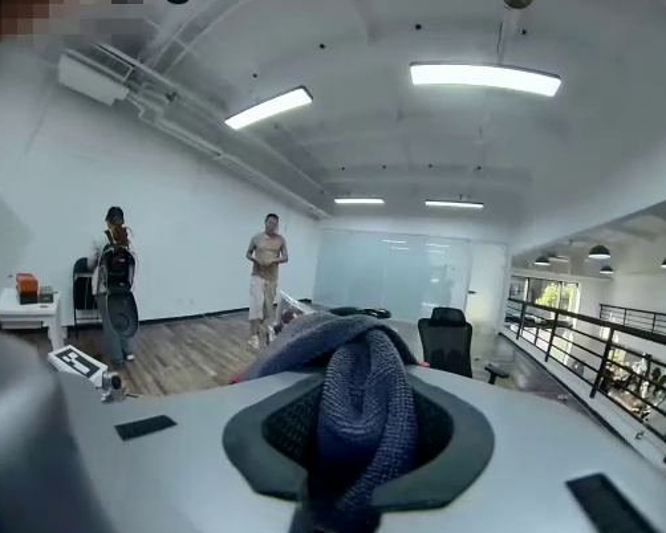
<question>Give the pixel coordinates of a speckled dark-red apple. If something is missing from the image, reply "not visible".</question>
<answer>not visible</answer>
<question>Where in the image do you see a knitted cloth, and how far from the camera (in metres)? If something is missing from the image, reply "not visible".</question>
<answer>(358, 411), 0.08 m</answer>
<question>Report the depth value at pixel (232, 141). Use metres.</question>
<answer>approximately 3.05 m</answer>
